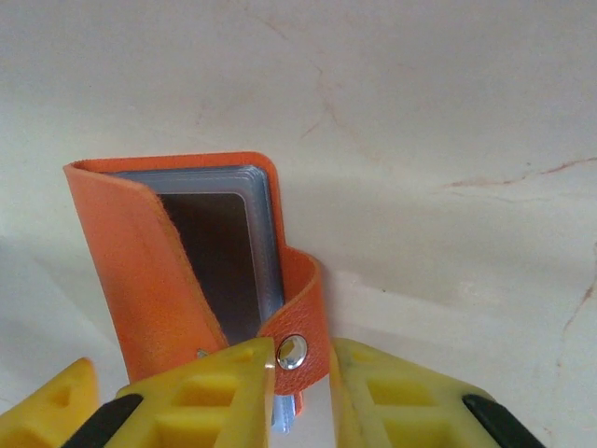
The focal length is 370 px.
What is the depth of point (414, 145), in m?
0.094
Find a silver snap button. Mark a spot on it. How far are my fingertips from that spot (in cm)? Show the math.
Where the fingertips would meet: pixel (302, 355), depth ~ 9.4 cm
Silver snap button: pixel (293, 352), depth ~ 10.0 cm
Ahead = object depth - fingertip depth = 10.0 - 9.4 = 0.6 cm
Right of the fingertips ~ -0.2 cm
Down from the fingertips ~ 0.1 cm
Straight-line distance = sqrt(ahead**2 + right**2 + down**2) = sqrt(0.6**2 + (-0.2)**2 + 0.1**2) = 0.6 cm
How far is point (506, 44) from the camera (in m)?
0.080
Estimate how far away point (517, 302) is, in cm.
9.9
